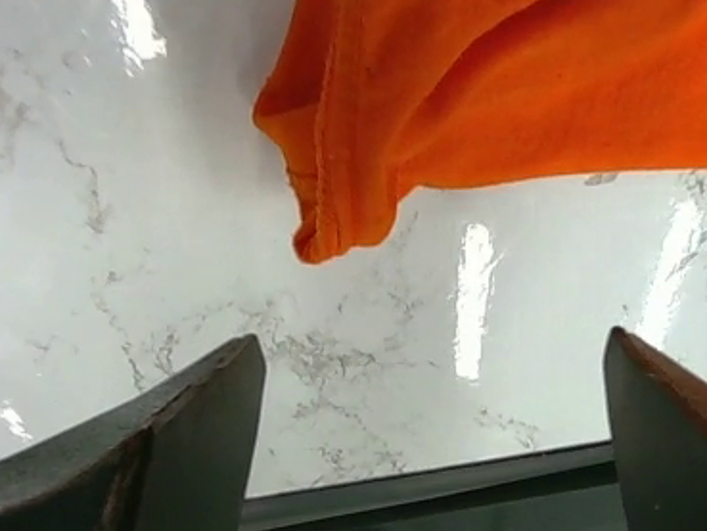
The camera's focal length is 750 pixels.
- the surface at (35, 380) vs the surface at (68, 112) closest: The surface at (68, 112)
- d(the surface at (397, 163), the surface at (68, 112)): 81 millimeters
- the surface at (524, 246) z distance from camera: 235 millimeters
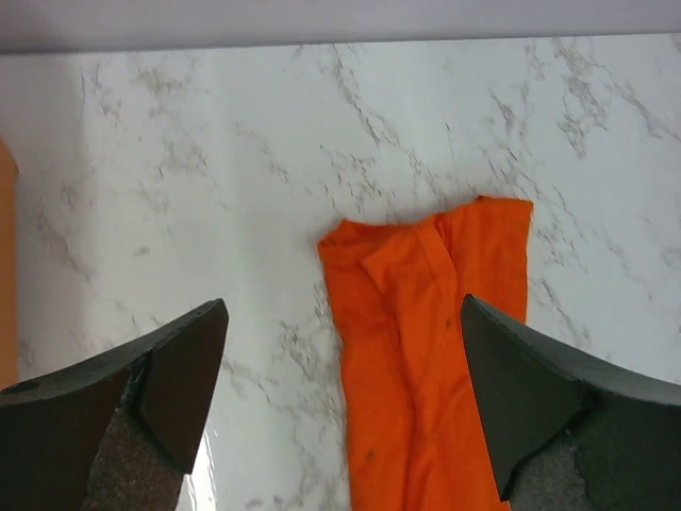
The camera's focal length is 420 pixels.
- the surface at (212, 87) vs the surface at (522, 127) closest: The surface at (212, 87)
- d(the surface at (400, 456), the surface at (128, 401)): 334 millimeters
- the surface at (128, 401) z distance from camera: 83 millimeters
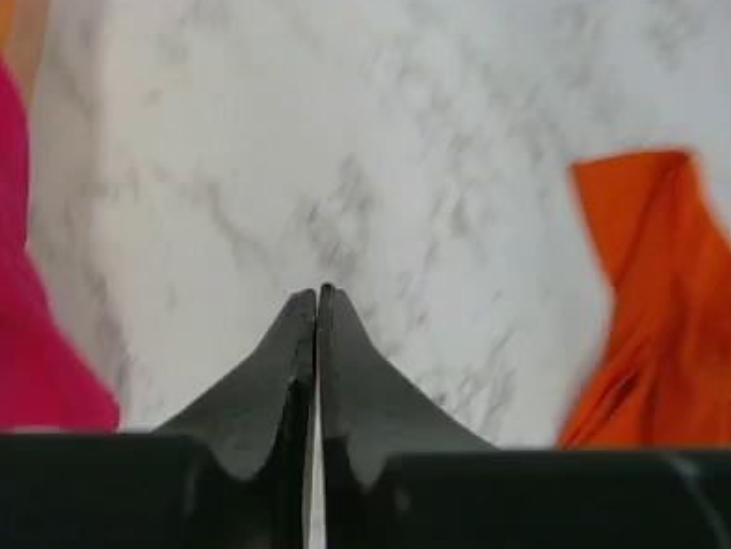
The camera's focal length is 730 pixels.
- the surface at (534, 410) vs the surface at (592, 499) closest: The surface at (592, 499)
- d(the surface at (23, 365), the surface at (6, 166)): 108 millimeters
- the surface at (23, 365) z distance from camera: 368 millimeters
